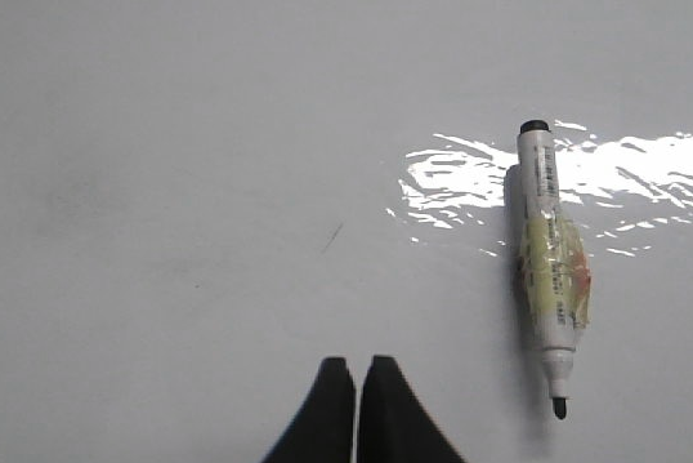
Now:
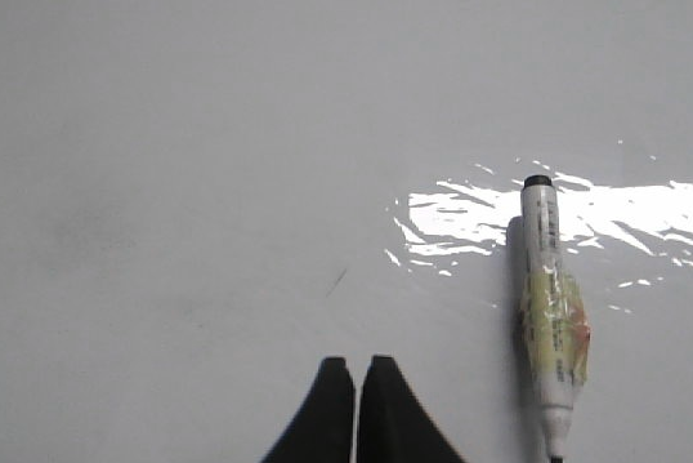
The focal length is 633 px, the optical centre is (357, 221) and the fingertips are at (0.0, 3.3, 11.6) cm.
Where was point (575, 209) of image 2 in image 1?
[574, 156]
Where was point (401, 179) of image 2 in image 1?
[395, 134]
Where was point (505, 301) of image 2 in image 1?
[504, 249]
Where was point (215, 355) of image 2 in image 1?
[214, 314]
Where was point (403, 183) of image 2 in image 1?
[398, 137]
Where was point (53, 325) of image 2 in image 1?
[49, 292]
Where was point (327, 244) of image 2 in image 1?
[323, 200]
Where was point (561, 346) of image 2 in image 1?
[562, 289]
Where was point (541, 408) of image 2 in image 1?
[543, 350]
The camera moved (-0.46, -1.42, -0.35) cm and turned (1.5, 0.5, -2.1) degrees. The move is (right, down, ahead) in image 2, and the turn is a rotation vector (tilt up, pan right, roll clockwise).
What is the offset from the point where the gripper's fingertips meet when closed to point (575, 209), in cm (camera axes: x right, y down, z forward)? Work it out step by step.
In image 1: (574, 156)
Lens distortion: small
Without the rotation = (574, 156) rotated by (-1.5, -0.5, 2.1) degrees = (569, 181)
Disparity in y = 181 - 209 = -28 px
Pixels from centre = 181 - 221 = -40 px
Depth = (focal length * move down - pixels from centre * move ahead) / disparity = (633 * (-1.42) - (-40) * (-0.35)) / (-28) = (-898.86 - 14) / (-28) = -912.86 / (-28) = 32.6 cm
Right of the camera = (x - centre x) * depth / focal length = (575 - 357) * 32.6 / 633 = 11.2 cm
Down from the camera = (y - centre y) * depth / focal length = (209 - 221) * 32.6 / 633 = -0.6 cm
Offset = (right, down, depth) - fingertips = (11.2, -0.6, 32.6) - (0.0, 3.3, 11.6) = (11.2, -3.9, 21.0) cm
Between the fingers? no
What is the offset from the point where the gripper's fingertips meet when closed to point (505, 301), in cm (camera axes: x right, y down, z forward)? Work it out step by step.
In image 1: (504, 249)
Lens distortion: small
Without the rotation = (504, 249) rotated by (-1.5, -0.5, 2.1) degrees = (497, 271)
Disparity in y = 271 - 301 = -30 px
Pixels from centre = 271 - 221 = 50 px
Depth = (focal length * move down - pixels from centre * move ahead) / disparity = (633 * (-1.42) - 50 * (-0.35)) / (-30) = (-898.86 - (-17.5)) / (-30) = -881.36 / (-30) = 29.4 cm
Right of the camera = (x - centre x) * depth / focal length = (505 - 357) * 29.4 / 633 = 6.9 cm
Down from the camera = (y - centre y) * depth / focal length = (301 - 221) * 29.4 / 633 = 3.7 cm
Offset = (right, down, depth) - fingertips = (6.9, 3.7, 29.4) - (0.0, 3.3, 11.6) = (6.9, 0.4, 17.8) cm
Between the fingers? no
